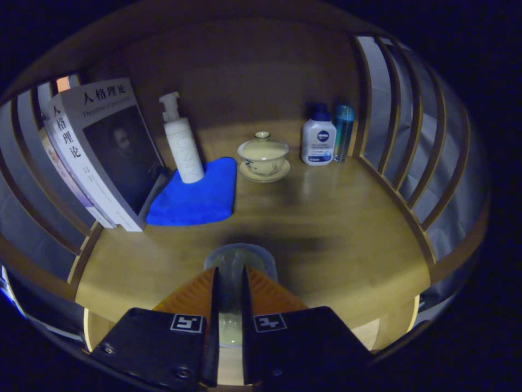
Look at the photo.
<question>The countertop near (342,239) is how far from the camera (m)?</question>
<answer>0.202 m</answer>
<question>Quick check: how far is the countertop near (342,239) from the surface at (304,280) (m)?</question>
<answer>0.079 m</answer>
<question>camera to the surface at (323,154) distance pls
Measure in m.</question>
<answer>0.312 m</answer>
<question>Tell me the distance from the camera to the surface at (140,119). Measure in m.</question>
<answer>0.224 m</answer>
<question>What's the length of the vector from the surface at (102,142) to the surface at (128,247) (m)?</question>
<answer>0.179 m</answer>
